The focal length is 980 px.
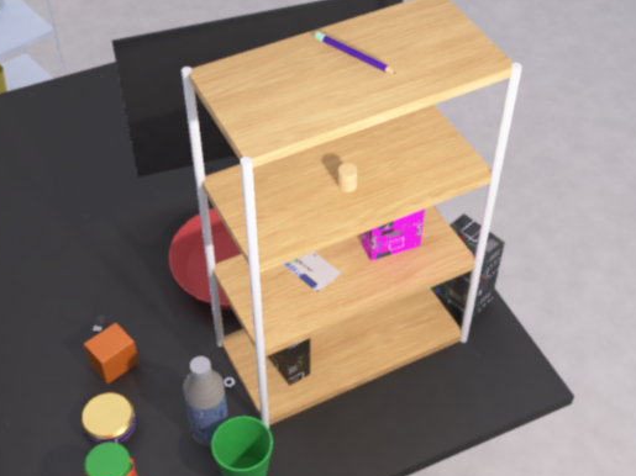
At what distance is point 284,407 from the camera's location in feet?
5.32

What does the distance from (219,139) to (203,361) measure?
54.5cm

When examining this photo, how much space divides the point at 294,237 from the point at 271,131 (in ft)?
0.66

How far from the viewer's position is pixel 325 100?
1.22 m

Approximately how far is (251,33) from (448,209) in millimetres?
1274

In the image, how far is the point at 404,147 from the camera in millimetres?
1450

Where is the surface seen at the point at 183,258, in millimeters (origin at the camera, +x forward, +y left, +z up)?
(1827, 250, -38)

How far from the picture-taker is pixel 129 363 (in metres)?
1.67

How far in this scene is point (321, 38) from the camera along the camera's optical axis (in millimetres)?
1288

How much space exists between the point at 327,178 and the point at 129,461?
51.0 cm

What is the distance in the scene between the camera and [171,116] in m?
1.79

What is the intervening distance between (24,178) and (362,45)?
958 millimetres

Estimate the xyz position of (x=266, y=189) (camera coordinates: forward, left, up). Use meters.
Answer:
(1.394, 0.074, 0.069)

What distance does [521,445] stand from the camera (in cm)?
235.3

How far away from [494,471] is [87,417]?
1.10 meters

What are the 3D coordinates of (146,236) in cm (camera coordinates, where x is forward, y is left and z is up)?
(188.2, 32.8, 0.4)

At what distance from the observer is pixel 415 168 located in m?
1.42

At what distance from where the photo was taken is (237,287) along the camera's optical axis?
1.53 meters
